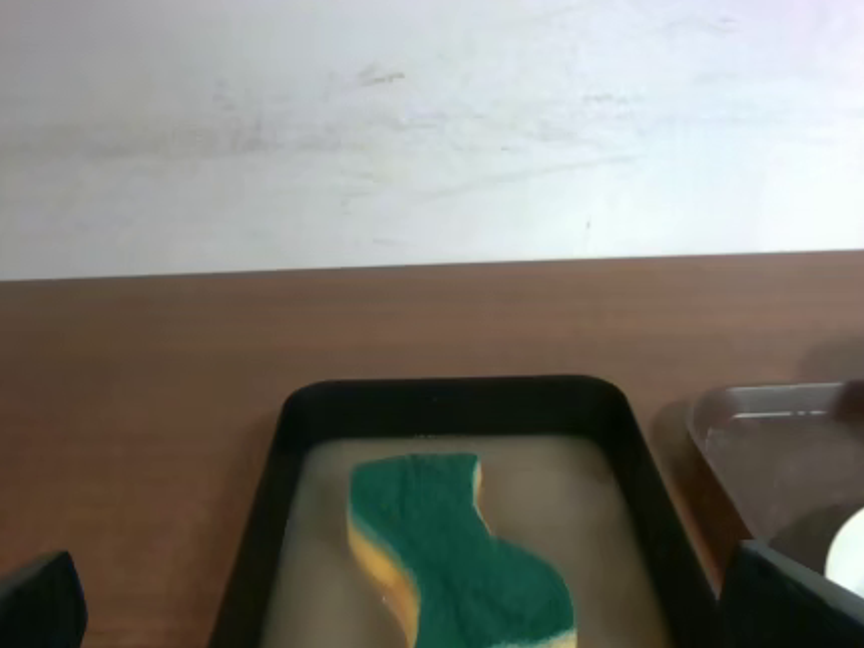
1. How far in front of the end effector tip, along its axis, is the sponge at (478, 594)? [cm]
11.8 cm from the fingertips.
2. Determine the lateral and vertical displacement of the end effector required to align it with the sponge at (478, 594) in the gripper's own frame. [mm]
It's 29 mm right and 126 mm down.
